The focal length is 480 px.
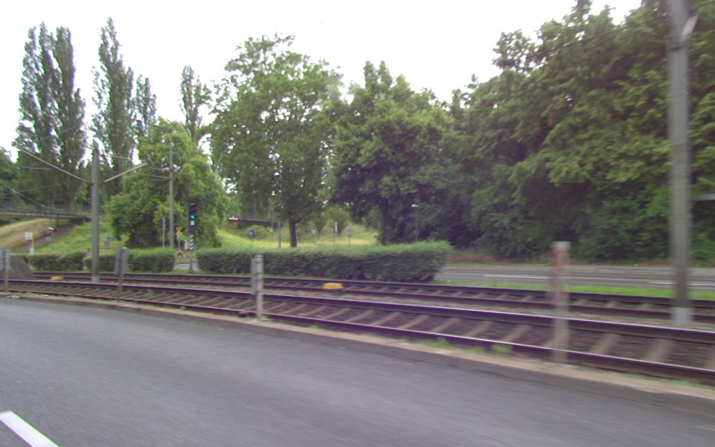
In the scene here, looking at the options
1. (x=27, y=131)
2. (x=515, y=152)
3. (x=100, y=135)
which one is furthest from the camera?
(x=27, y=131)

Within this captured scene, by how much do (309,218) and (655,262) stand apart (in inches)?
899

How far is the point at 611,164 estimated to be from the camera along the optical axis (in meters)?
21.0

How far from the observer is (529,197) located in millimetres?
26496

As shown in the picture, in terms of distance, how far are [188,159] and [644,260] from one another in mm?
49292

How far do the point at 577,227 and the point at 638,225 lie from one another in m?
4.22

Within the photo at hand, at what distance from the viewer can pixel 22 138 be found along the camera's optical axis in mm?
69630

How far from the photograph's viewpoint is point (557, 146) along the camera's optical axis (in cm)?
2260

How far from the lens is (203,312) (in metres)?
11.0

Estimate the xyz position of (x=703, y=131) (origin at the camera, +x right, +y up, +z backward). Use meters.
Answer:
(14.17, 3.66, -19.20)

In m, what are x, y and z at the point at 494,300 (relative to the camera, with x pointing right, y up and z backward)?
(3.13, -1.70, -10.76)

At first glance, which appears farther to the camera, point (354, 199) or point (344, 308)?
point (354, 199)

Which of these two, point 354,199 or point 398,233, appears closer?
point 354,199

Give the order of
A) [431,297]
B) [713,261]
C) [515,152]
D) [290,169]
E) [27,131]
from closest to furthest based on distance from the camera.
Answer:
[431,297] → [713,261] → [515,152] → [290,169] → [27,131]

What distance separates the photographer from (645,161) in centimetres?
2025

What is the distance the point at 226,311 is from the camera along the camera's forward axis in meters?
10.4

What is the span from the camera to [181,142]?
181ft

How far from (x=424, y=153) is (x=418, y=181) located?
64.8 inches

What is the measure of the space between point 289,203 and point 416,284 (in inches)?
870

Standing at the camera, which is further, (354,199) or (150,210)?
(150,210)

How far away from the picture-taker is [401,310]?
9302mm

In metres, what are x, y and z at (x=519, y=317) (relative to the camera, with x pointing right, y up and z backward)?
(2.64, -1.48, -7.67)

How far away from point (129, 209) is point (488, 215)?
43219 millimetres
